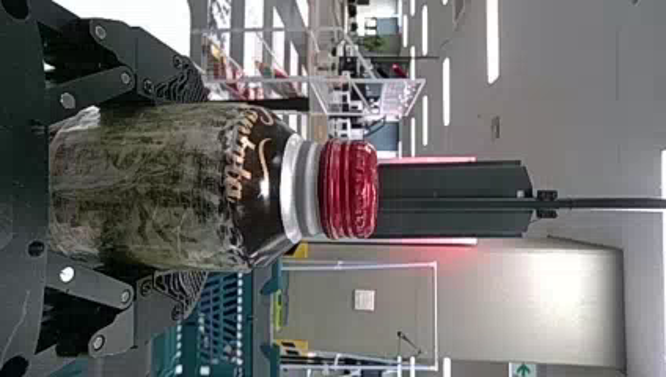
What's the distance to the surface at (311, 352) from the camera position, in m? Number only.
2.164
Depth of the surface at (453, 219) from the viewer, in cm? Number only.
146.6
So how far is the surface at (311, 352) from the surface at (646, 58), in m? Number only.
2.725
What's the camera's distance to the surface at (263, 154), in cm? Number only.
12.4
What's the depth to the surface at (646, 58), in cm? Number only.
202.5
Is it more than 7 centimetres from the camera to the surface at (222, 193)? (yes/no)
yes
